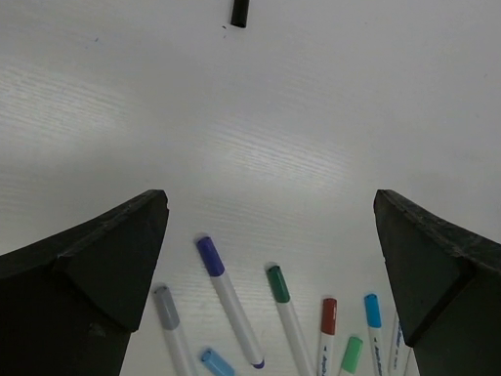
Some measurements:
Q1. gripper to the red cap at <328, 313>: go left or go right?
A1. right

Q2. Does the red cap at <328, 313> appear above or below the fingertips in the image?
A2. below

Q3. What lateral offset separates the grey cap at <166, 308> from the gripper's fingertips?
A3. left: 3.3 inches

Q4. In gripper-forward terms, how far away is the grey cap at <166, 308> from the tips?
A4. approximately 0.3 inches

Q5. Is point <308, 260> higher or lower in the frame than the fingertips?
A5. lower

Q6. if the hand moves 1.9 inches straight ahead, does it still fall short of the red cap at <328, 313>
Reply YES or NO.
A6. NO

